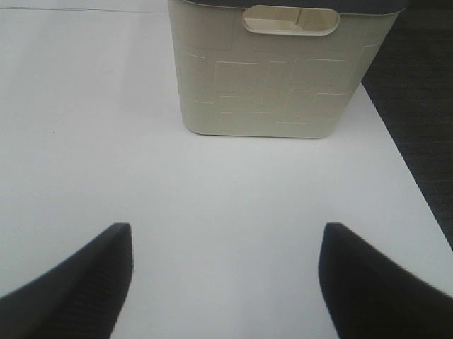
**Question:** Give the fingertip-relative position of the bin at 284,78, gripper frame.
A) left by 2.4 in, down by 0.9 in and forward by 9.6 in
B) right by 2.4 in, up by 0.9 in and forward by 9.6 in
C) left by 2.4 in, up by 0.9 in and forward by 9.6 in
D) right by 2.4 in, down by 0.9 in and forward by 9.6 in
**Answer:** B

